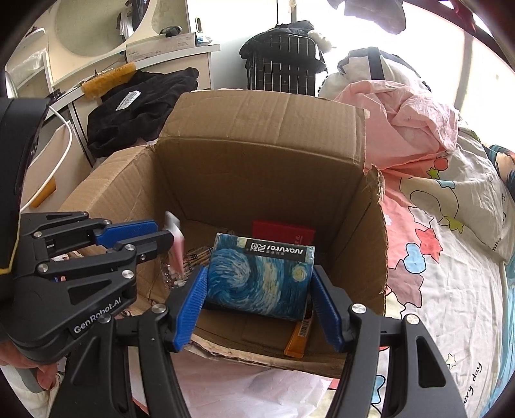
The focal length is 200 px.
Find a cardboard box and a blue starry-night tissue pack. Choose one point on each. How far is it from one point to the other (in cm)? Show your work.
Cardboard box: pixel (233, 159), depth ≈ 19.9 cm
Blue starry-night tissue pack: pixel (254, 276), depth ≈ 11.1 cm
Gap in the image plane ≈ 9.9 cm
Depth gap = 19.9 - 11.1 = 8.8 cm
Distance = sqrt(gap in the image plane^2 + depth gap^2) = sqrt(9.9^2 + 8.8^2) = 13.2 cm
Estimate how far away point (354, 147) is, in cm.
16.2
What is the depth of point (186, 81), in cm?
30.3
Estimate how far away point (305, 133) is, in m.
0.17
